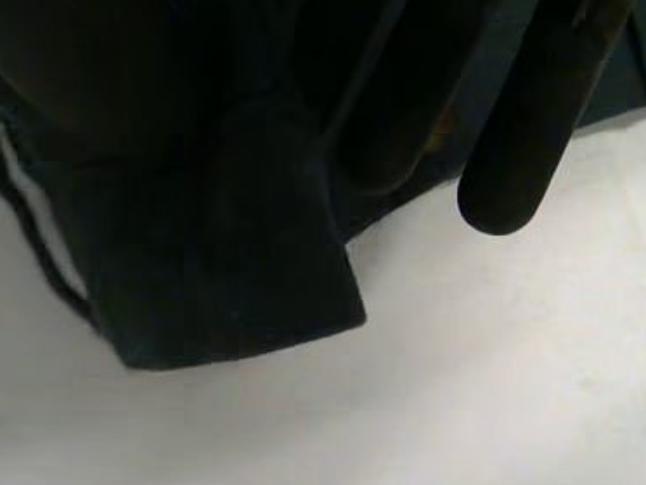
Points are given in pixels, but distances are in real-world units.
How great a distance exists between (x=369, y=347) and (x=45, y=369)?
0.080m

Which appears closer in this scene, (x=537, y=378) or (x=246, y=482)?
(x=246, y=482)

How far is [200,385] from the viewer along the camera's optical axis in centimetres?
16.0

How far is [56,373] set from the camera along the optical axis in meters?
0.148

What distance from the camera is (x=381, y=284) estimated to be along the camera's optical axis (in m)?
0.186

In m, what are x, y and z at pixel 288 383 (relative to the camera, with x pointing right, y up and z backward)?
(-0.009, -0.035, -0.170)

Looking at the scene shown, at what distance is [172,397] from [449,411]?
0.075 metres

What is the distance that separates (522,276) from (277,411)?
3.38 inches

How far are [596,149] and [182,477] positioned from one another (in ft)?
0.553

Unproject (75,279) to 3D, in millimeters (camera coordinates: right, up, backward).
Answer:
(-56, -8, -153)

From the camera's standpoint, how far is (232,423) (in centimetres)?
16.2

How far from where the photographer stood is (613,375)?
215 mm

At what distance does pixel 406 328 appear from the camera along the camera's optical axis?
0.186 meters

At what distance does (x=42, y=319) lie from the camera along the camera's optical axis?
148 millimetres

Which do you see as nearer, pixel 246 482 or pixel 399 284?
pixel 246 482

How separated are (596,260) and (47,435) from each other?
0.169 m

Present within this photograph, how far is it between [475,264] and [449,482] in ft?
0.197

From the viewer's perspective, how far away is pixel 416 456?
180 mm

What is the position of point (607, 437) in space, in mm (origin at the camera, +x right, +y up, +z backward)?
(84, -57, -208)

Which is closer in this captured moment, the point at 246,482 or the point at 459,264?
the point at 246,482

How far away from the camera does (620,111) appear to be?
9.40 inches
